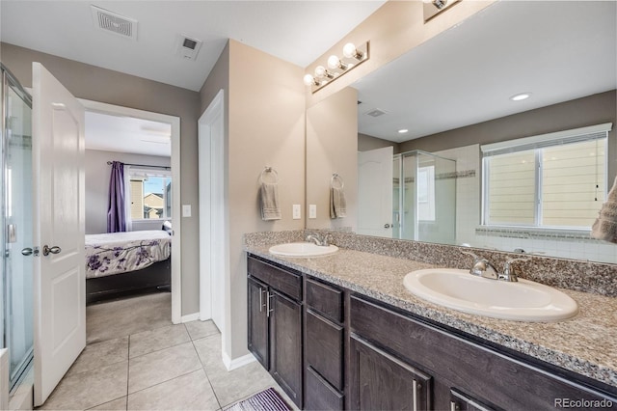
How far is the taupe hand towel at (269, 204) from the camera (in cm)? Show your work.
Edges: (267, 183), (271, 220)
Real size ≈ 28.2 cm
Apparent size = sqrt((271 - 267)^2 + (220 - 183)^2) = 37 px
Focal length ≈ 250 px
Depth = focal length * real size / apparent size = 250 * 28.2 / 37 = 190.5 cm
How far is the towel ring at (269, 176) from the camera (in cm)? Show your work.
Edges: (259, 177), (278, 177)
Real size ≈ 14.9 cm
Apparent size = 278 - 259 = 19 px
Depth = focal length * real size / apparent size = 250 * 14.9 / 19 = 196.1 cm
